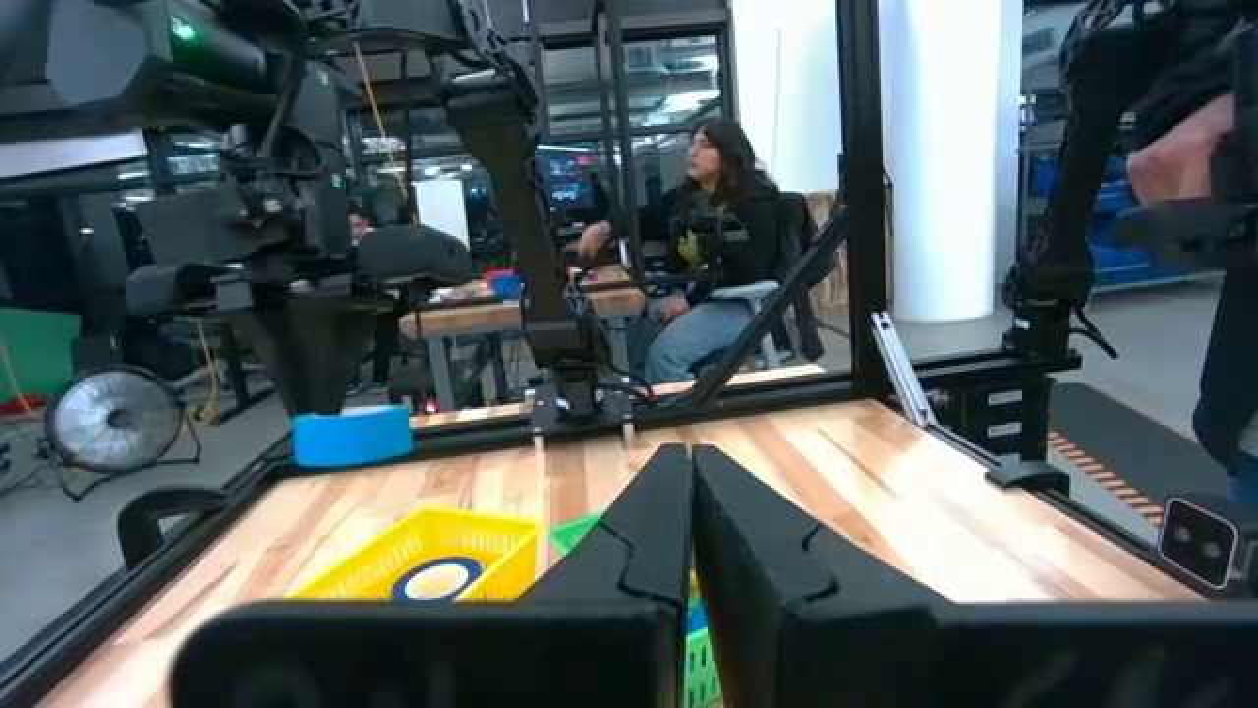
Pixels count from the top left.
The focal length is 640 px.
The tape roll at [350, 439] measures 31 mm across.
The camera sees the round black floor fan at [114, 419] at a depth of 3187 mm.
